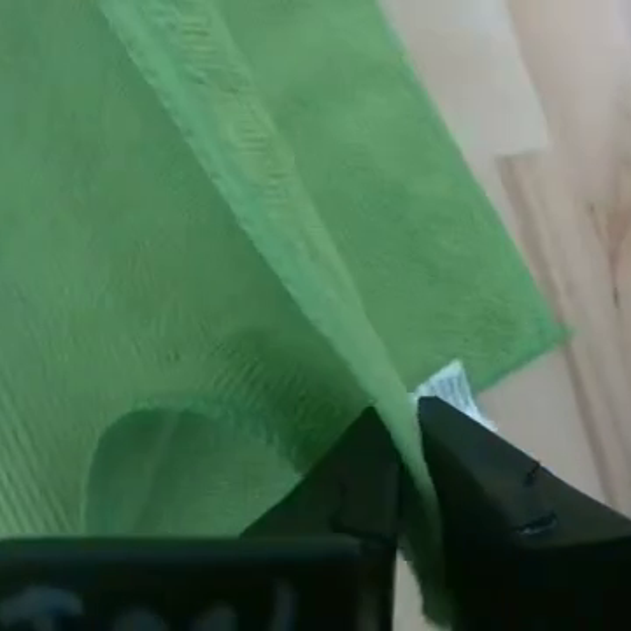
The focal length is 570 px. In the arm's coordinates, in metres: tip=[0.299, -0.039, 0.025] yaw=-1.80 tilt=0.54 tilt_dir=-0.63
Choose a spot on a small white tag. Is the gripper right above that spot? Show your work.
Small white tag: at (449, 379)
Where the gripper would land: (359, 408)
Error right in the image: about 0.025 m
Error up in the image: about 0.008 m
Image right, in the arm's axes = (cos(yaw), sin(yaw)) = (cos(-1.80), sin(-1.80)) = (-0.227, -0.974)
Image up, in the arm's axes = (-sin(yaw), cos(yaw)) = (0.974, -0.227)
Move = error right * image right + error up * image up = 0.025 * (-0.227, -0.974) + 0.008 * (0.974, -0.227) = (0.002, -0.026) m
Target = tip + move = (0.299, -0.039) + (0.002, -0.026) = (0.301, -0.065) m
Distance to move = sqrt(0.002^2 + (-0.026)^2) = 0.026 m
Lined up (within 0.02 m)? 0.026 >= 0.02, so no
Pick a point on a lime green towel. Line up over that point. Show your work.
Lime green towel: at (158, 218)
Where the gripper would land: (359, 408)
Error right in the image: about -0.052 m
Error up in the image: about 0.047 m
Image right, in the arm's axes = (cos(yaw), sin(yaw)) = (cos(-1.80), sin(-1.80)) = (-0.227, -0.974)
Image up, in the arm's axes = (-sin(yaw), cos(yaw)) = (0.974, -0.227)
Move = error right * image right + error up * image up = -0.052 * (-0.227, -0.974) + 0.047 * (0.974, -0.227) = (0.058, 0.040) m
Target = tip + move = (0.299, -0.039) + (0.058, 0.040) = (0.357, 0.001) m
Distance to move = sqrt(0.058^2 + 0.040^2) = 0.070 m
Lined up before moving (within 0.02 m)? 0.070 >= 0.02, so no
